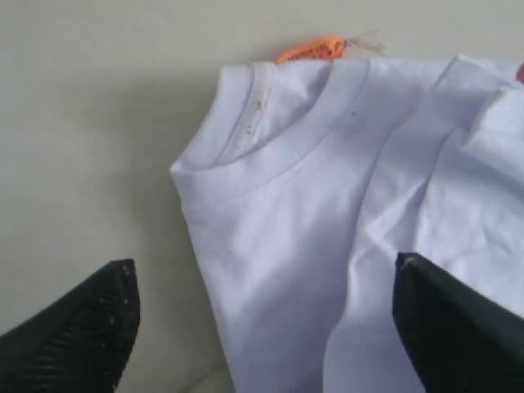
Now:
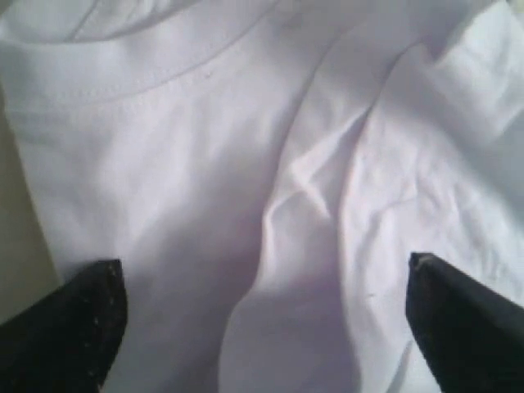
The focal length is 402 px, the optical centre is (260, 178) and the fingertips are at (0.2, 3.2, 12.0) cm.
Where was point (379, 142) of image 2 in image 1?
[441, 203]
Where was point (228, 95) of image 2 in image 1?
[314, 181]
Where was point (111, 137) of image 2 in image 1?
[240, 217]
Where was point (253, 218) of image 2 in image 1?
[341, 267]
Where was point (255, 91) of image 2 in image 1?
[334, 176]
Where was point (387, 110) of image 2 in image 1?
[443, 178]
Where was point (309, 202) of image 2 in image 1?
[383, 254]
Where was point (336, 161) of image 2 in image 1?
[405, 221]
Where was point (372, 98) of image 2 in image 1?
[429, 171]
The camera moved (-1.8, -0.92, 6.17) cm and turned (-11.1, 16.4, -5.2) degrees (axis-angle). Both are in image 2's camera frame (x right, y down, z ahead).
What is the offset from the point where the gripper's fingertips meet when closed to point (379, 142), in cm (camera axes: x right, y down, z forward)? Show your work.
Same point in image 1: (441, 203)
Lens distortion: small
With the camera's turn undone = (441, 203) rotated by (11.1, -16.4, 5.2) degrees = (316, 136)
Disparity in x = 316 - 379 = -63 px
Pixels from centre = 316 - 260 = 56 px
Depth = (focal length * move right - pixels from centre * move ahead) / disparity = (402 * (-1.8) - 56 * 6.17) / (-63) = (-723.6 - 345.52) / (-63) = -1069.12 / (-63) = 17.0 cm
Right of the camera = (x - centre x) * depth / focal length = (379 - 260) * 17.0 / 402 = 5.0 cm
Down from the camera = (y - centre y) * depth / focal length = (142 - 178) * 17.0 / 402 = -1.5 cm
Offset = (right, down, depth) - fingertips = (5.0, -1.5, 17.0) - (0.2, 3.2, 12.0) = (4.8, -4.7, 5.0) cm
Is that point where the fingertips would close? no
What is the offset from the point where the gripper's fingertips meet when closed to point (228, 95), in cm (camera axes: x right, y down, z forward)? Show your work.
Same point in image 1: (314, 181)
Lens distortion: small
With the camera's turn undone = (314, 181) rotated by (11.1, -16.4, 5.2) degrees = (201, 101)
Disparity in x = 201 - 228 = -27 px
Pixels from centre = 201 - 260 = -59 px
Depth = (focal length * move right - pixels from centre * move ahead) / disparity = (402 * (-1.8) - (-59) * 6.17) / (-27) = (-723.6 - (-364.03)) / (-27) = -359.57 / (-27) = 13.3 cm
Right of the camera = (x - centre x) * depth / focal length = (228 - 260) * 13.3 / 402 = -1.1 cm
Down from the camera = (y - centre y) * depth / focal length = (95 - 178) * 13.3 / 402 = -2.7 cm
Offset = (right, down, depth) - fingertips = (-1.1, -2.7, 13.3) - (0.2, 3.2, 12.0) = (-1.3, -5.9, 1.3) cm
Is that point where the fingertips would close? no
